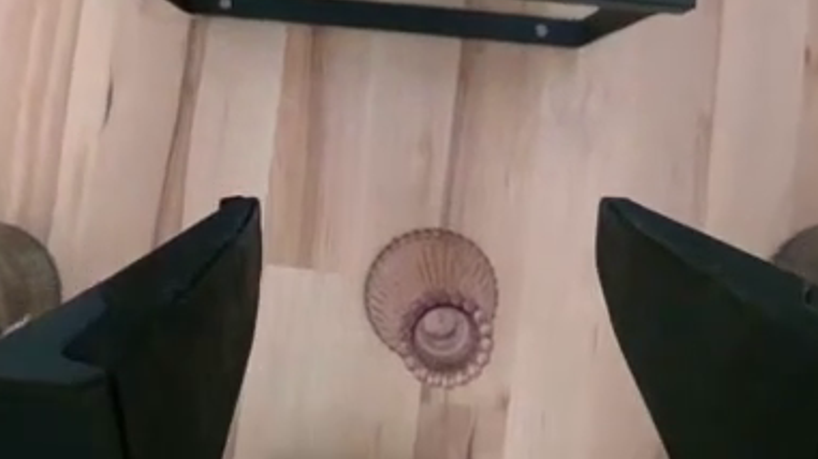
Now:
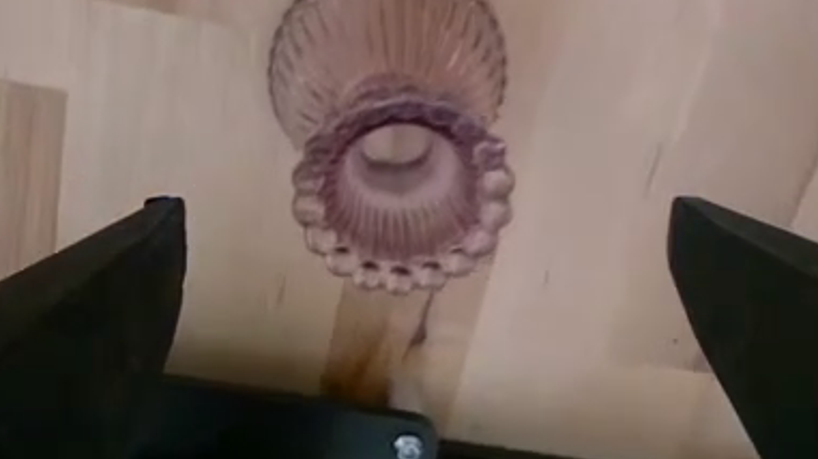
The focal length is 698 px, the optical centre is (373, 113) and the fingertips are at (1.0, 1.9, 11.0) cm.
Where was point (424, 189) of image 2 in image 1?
[455, 345]
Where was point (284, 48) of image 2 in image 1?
[374, 282]
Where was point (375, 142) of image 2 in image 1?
[430, 321]
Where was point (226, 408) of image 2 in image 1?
out of view
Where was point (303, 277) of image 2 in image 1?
[392, 425]
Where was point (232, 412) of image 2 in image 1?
out of view
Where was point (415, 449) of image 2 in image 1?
out of view
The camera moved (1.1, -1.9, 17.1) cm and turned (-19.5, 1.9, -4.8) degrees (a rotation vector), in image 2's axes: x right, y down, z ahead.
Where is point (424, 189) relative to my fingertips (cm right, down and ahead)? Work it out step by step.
In image 1: (455, 345)
Lens distortion: small
Without the rotation = (455, 345) rotated by (19.5, -1.9, 4.8) degrees = (419, 104)
Shift in y = 104 − 189 = -85 px
Pixels from centre = 104 − 113 = -9 px
Depth = (focal length × move down − pixels from centre × move ahead) / shift = (698 × (-1.9) − (-9) × 17.1) / (-85) = (-1326.2 − (-153.9)) / (-85) = -1172.3 / (-85) = 13.8 cm
Right of the camera = (x − centre x) × depth / focal length = (424 − 373) × 13.8 / 698 = 1.0 cm
Down from the camera = (y − centre y) × depth / focal length = (189 − 113) × 13.8 / 698 = 1.5 cm
Offset = (right, down, depth) − fingertips = (1.0, 1.5, 13.8) − (1.0, 1.9, 11.0) = (0.0, -0.4, 2.8) cm
Between the fingers? no
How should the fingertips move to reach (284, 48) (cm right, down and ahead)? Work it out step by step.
In image 1: (374, 282)
Lens distortion: small
Without the rotation = (374, 282) rotated by (19.5, -1.9, 4.8) degrees = (347, 40)
Shift in x = 347 − 284 = 63 px
Pixels from centre = 347 − 373 = -26 px
Depth = (focal length × move right − pixels from centre × move ahead) / shift = (698 × 1.1 − (-26) × 17.1) / 63 = (767.8 − (-444.6)) / 63 = 1212.4 / 63 = 19.2 cm
Right of the camera = (x − centre x) × depth / focal length = (284 − 373) × 19.2 / 698 = -2.4 cm
Down from the camera = (y − centre y) × depth / focal length = (48 − 113) × 19.2 / 698 = -1.8 cm
Offset = (right, down, depth) − fingertips = (-2.4, -1.8, 19.2) − (1.0, 1.9, 11.0) = (-3.4, -3.7, 8.2) cm
Between the fingers? no
